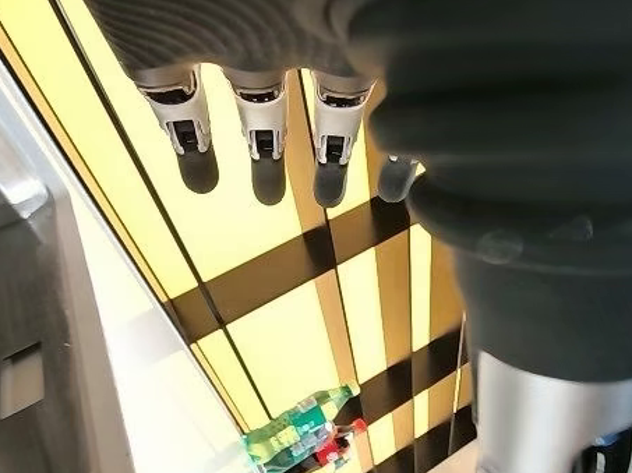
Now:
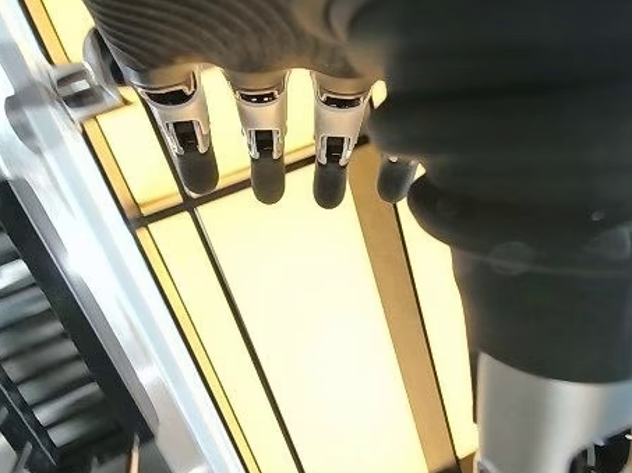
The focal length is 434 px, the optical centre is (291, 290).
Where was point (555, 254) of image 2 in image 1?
on the gripper
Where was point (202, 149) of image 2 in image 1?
on the gripper
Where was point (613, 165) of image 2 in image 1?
on the gripper
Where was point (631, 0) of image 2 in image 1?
on the gripper
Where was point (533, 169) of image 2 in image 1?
on the gripper
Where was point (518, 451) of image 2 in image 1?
on the gripper
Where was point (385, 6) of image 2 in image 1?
on the gripper
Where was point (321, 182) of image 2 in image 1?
on the gripper
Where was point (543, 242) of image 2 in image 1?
on the gripper
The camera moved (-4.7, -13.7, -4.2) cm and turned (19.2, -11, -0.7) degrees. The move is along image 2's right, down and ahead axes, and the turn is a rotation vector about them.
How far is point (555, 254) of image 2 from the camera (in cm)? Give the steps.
Same point in image 1: it moves with the camera, so can't triangulate
Depth ≈ 6.0 cm
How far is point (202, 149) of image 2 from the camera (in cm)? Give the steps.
Same point in image 1: it moves with the camera, so can't triangulate
Depth ≈ 15.4 cm
